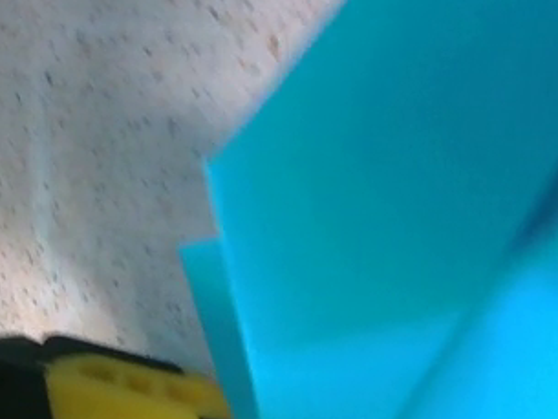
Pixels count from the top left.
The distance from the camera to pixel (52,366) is 17.8 centimeters.
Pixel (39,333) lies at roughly 29.4 centimeters from the camera.
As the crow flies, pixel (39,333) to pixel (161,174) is 12.5 centimeters.
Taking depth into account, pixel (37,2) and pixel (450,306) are 18.7 centimeters apart.
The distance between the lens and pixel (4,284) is 31.5 centimeters.
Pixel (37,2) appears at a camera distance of 24.7 centimeters.
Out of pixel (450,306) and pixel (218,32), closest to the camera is pixel (450,306).
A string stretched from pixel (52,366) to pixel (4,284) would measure 15.1 centimeters.
